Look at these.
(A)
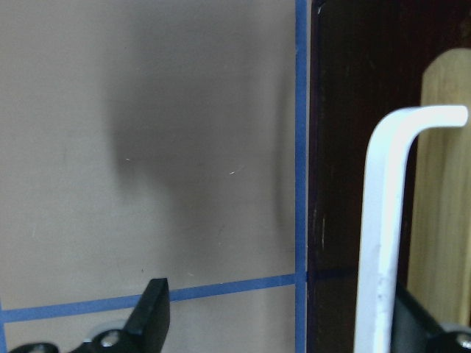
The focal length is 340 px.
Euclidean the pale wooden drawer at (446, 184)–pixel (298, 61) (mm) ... 164
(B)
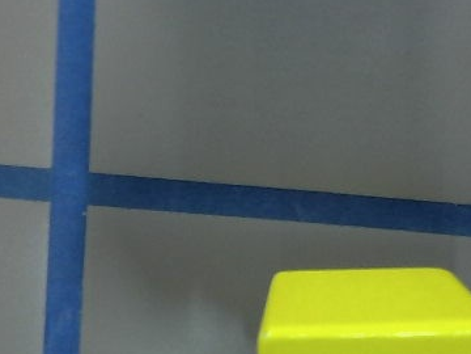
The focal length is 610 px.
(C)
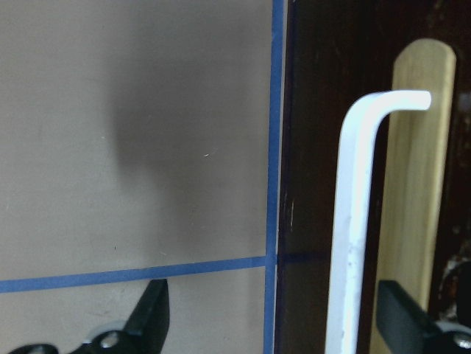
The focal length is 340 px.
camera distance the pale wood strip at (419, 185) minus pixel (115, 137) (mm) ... -125
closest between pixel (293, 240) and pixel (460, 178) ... pixel (460, 178)
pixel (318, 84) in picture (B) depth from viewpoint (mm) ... 188
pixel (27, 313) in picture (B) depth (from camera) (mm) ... 201
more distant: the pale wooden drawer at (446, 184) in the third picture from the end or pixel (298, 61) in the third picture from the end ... pixel (298, 61) in the third picture from the end
